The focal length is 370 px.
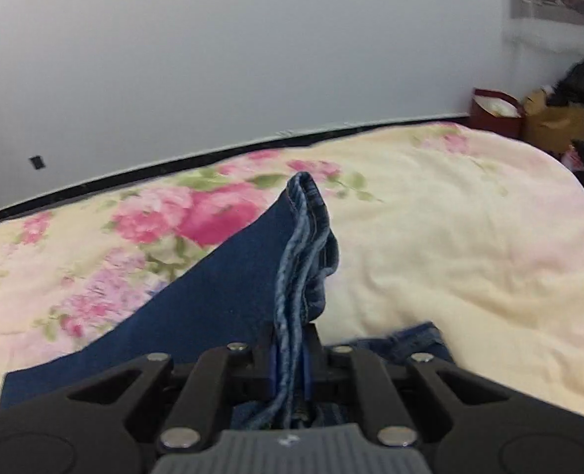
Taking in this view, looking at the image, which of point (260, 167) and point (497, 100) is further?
point (497, 100)

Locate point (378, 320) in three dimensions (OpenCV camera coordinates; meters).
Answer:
(0.093, 0.089, 0.383)

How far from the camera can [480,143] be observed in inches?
20.14

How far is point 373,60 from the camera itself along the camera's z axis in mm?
1536

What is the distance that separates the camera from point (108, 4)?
129.6cm

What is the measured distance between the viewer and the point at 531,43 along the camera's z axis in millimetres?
1422

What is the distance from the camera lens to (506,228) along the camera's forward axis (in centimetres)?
39.9

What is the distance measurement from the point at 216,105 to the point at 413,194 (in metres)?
1.42

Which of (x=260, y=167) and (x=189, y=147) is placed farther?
(x=189, y=147)

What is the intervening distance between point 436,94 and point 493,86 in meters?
0.34

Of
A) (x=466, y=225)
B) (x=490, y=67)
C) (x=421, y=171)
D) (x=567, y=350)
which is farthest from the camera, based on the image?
(x=490, y=67)

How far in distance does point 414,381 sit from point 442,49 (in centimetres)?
182.0

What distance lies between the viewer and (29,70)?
1.45 m

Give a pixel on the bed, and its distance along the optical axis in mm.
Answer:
(492, 257), 388 mm

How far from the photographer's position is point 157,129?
174.1 centimetres

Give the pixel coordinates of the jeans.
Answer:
(301, 257)

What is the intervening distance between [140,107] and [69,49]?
0.51m

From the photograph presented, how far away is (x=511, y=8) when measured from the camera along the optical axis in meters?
1.32

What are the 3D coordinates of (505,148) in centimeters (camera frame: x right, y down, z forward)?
(32.7, -13.8, 48.9)
